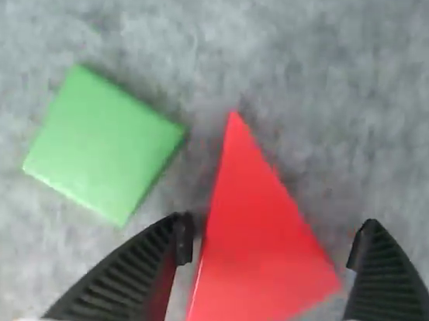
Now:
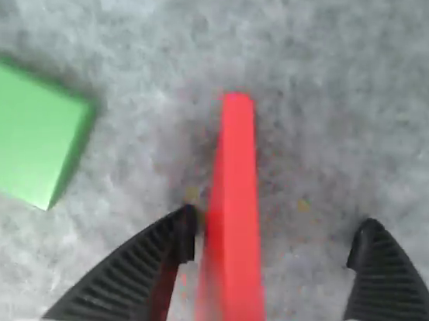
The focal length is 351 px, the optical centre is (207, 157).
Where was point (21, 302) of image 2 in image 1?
hidden
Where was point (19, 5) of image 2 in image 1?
[123, 25]
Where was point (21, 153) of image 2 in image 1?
[107, 169]
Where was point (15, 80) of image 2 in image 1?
[115, 99]
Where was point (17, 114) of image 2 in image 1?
[111, 132]
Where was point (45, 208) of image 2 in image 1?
[121, 224]
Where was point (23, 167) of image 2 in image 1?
[107, 183]
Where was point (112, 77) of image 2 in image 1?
[202, 105]
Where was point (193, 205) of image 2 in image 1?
hidden
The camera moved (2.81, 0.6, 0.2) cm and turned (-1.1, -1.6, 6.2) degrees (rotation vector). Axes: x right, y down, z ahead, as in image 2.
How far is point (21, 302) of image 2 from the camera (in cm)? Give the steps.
In image 1: hidden, so can't triangulate
Depth ~ 12.9 cm
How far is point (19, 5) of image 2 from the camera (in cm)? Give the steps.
In image 1: (123, 25)
Lens distortion: small
Corrected for the turn = (123, 25) rotated by (1.1, 1.6, -6.2) degrees = (119, 28)
Shift in x = 119 - 19 = 100 px
Pixels from centre = 119 - 207 = -88 px
Depth = (focal length * move right - pixels from centre * move ahead) / shift = (351 * 2.81 - (-88) * 0.2) / 100 = (986.31 - (-17.6)) / 100 = 1003.91 / 100 = 10.0 cm
